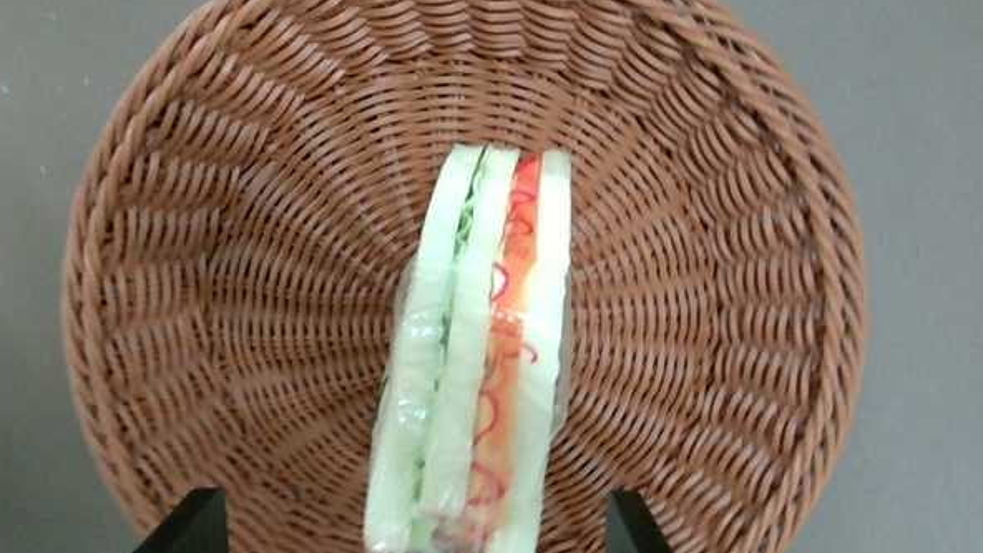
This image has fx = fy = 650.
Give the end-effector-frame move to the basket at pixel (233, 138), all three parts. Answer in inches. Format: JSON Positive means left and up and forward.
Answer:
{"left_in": 3.2, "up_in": 3.8, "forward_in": 4.2}
